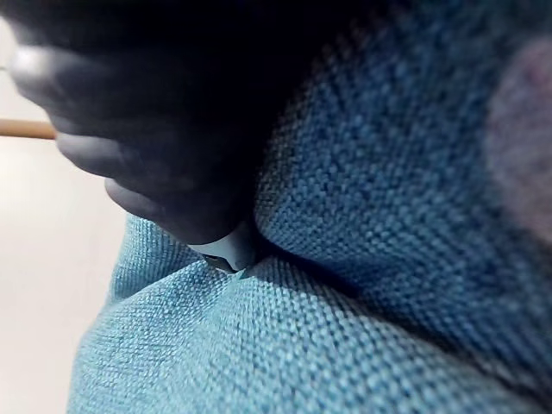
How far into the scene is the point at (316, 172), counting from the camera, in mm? 40
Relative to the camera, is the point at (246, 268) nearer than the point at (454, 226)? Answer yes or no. no
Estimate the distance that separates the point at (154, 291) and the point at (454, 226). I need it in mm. 100
